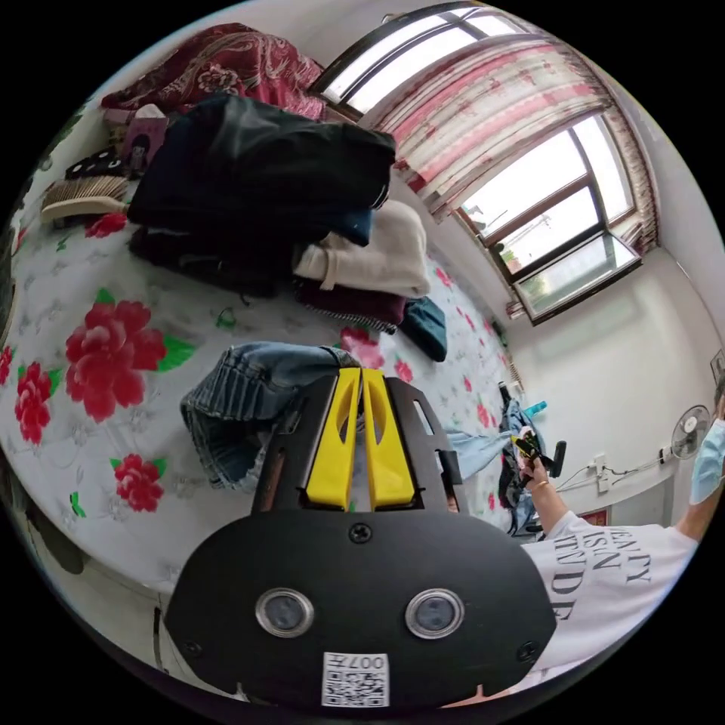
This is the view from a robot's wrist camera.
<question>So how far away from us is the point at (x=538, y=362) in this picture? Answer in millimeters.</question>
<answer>~1600 millimeters</answer>
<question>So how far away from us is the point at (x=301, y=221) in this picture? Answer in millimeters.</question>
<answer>~218 millimeters</answer>
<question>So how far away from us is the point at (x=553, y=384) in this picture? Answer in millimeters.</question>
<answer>~1423 millimeters</answer>
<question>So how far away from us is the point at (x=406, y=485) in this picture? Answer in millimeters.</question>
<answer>~63 millimeters</answer>
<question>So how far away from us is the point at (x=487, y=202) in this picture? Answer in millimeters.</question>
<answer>~1219 millimeters</answer>
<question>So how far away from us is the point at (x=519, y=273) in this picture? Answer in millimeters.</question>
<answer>~1626 millimeters</answer>
